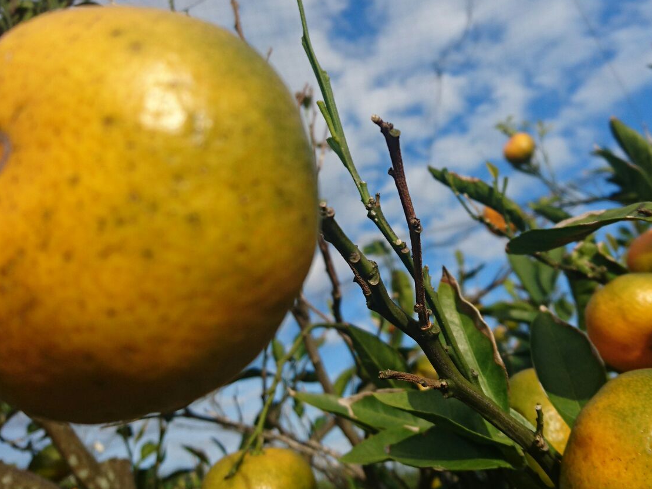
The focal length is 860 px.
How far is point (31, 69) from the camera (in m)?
0.207
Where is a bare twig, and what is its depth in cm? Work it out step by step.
Position in the image: (410, 214)
Edge pixels: (379, 116), (428, 327)
Size in the image = sqrt((428 - 379)**2 + (327 - 116)**2) = 217 px
Physical size ~ 6.1 cm
Distance from the camera = focal length * physical size / size in the image = 860 * 6.1 / 217 = 24.2 cm
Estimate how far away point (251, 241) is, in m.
0.202
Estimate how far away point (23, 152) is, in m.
0.200
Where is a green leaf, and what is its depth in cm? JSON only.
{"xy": [604, 219], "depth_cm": 29.1}
